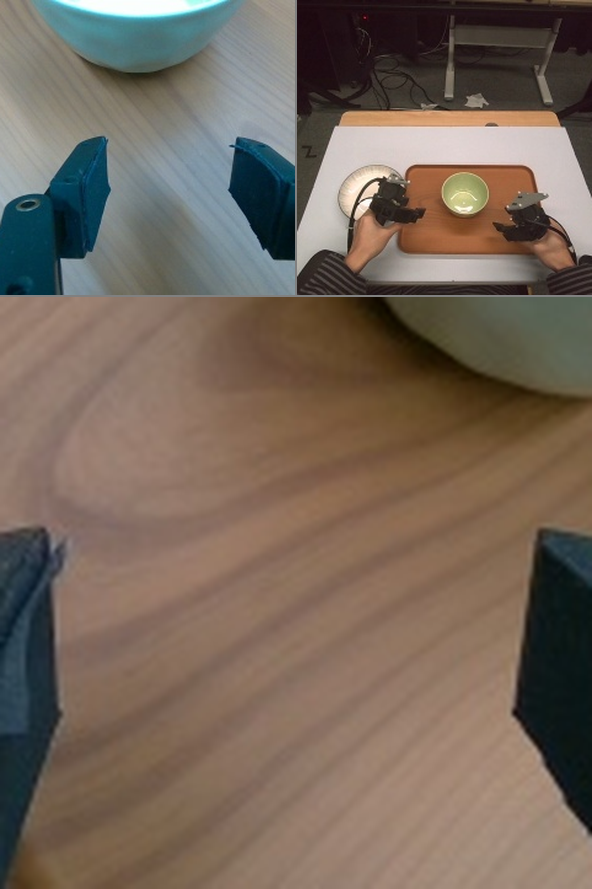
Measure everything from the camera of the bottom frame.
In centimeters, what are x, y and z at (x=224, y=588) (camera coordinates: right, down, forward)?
(-1.4, -0.1, 17.3)

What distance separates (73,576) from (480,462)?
9.0 cm

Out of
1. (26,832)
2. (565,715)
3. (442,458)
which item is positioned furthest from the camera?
(442,458)

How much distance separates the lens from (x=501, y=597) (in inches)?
7.50

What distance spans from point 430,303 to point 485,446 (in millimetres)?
42

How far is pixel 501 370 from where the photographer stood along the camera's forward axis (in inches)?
7.01

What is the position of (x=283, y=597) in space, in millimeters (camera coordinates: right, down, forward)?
(-3, 1, 176)

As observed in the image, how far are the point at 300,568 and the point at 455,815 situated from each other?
2.14 inches

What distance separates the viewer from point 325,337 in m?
0.195

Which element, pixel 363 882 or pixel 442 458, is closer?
pixel 363 882

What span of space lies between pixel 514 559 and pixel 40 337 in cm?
10.7

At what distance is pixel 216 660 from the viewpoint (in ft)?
0.554

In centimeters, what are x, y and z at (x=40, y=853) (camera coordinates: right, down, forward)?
(-4.3, 4.4, 15.1)

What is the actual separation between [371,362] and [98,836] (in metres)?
0.112

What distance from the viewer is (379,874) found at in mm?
168

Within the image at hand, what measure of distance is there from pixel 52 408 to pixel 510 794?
0.376 feet

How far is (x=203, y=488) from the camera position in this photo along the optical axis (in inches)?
6.98

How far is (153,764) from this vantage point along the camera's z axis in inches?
6.31

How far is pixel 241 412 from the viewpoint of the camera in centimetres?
18.4

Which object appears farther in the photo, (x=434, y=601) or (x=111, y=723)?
(x=434, y=601)

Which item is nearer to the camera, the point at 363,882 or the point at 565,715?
the point at 565,715

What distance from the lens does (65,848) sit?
0.152 meters

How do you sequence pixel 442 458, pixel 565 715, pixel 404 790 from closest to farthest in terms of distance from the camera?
pixel 565 715, pixel 404 790, pixel 442 458
